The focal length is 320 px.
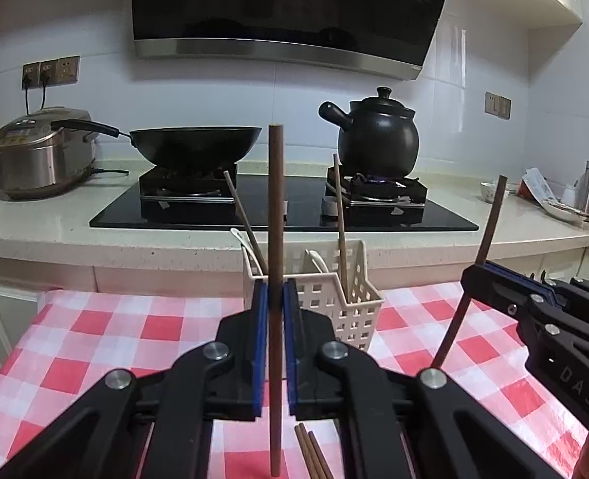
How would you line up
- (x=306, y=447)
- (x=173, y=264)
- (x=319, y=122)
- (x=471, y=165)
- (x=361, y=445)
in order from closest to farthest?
(x=361, y=445)
(x=306, y=447)
(x=173, y=264)
(x=319, y=122)
(x=471, y=165)

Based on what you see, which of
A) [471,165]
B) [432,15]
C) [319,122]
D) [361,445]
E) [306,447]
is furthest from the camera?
[471,165]

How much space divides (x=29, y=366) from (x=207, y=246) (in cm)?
32.0

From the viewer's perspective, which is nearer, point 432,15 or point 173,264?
point 173,264

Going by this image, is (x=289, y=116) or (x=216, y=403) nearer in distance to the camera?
(x=216, y=403)

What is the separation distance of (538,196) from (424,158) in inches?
20.44

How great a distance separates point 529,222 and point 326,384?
949 millimetres

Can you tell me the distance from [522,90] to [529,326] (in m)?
1.55

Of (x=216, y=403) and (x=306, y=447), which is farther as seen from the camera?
(x=306, y=447)

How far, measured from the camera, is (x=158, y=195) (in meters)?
0.63

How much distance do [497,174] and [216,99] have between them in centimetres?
122.8

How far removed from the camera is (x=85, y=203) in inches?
23.02

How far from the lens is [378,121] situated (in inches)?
26.72

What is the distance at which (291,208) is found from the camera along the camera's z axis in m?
0.65

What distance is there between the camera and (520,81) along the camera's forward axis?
1060mm

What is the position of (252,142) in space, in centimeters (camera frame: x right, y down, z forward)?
(-9.3, -21.3, 67.2)

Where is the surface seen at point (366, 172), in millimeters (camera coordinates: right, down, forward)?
(174, -157, 734)

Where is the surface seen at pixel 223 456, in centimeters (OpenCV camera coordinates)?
(-6.3, 20.7, 24.4)

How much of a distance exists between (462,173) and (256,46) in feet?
3.12

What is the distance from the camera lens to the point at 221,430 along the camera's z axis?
0.896 ft

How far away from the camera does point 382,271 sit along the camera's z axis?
0.54 m

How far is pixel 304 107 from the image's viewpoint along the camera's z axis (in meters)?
0.97

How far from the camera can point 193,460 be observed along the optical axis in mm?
49
